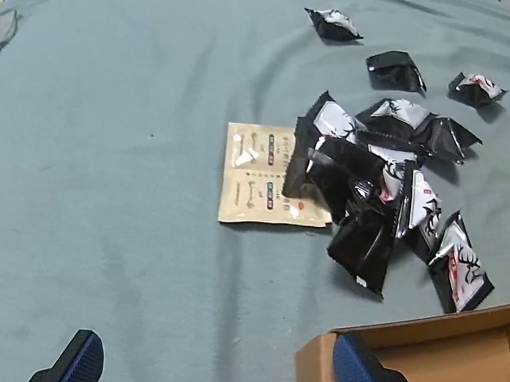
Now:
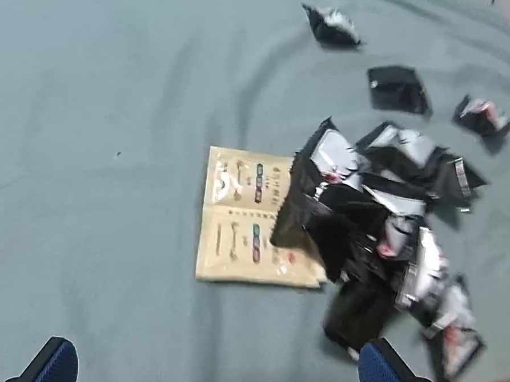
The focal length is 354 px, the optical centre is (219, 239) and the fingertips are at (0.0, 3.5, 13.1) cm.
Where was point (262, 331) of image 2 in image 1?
[277, 266]
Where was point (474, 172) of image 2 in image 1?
[466, 131]
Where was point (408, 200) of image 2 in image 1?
[401, 152]
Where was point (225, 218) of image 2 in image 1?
[243, 178]
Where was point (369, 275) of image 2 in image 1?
[369, 212]
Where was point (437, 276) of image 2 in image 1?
[430, 208]
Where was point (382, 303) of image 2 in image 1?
[384, 238]
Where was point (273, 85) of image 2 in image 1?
[283, 75]
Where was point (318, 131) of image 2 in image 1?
[318, 102]
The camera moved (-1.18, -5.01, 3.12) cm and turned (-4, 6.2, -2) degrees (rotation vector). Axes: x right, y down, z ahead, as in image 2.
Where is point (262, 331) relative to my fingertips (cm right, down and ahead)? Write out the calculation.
In image 1: (277, 266)
Lens distortion: small
Without the rotation = (277, 266) rotated by (4, -6.2, 2) degrees = (238, 242)
Parallax in y = 242 - 331 = -89 px
Pixels from centre = 242 - 239 = 3 px
Depth = (focal length * move down - pixels from centre * move ahead) / parallax = (354 * (-5.01) - 3 * 3.12) / (-89) = (-1773.54 - 9.36) / (-89) = -1782.9 / (-89) = 20.0 cm
Right of the camera: about 2.5 cm
Down from the camera: about 5.4 cm
Offset = (right, down, depth) - fingertips = (2.5, 5.4, 20.0) - (0.0, 3.5, 13.1) = (2.5, 1.9, 6.9) cm
Between the fingers? no
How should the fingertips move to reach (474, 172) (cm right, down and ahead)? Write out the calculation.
In image 1: (466, 131)
Lens distortion: too large to triangulate
Depth: about 21.8 cm
Right of the camera: about 19.8 cm
Down from the camera: about -5.2 cm
Offset = (right, down, depth) - fingertips = (19.8, -5.2, 21.8) - (0.0, 3.5, 13.1) = (19.8, -8.7, 8.7) cm
Between the fingers? no
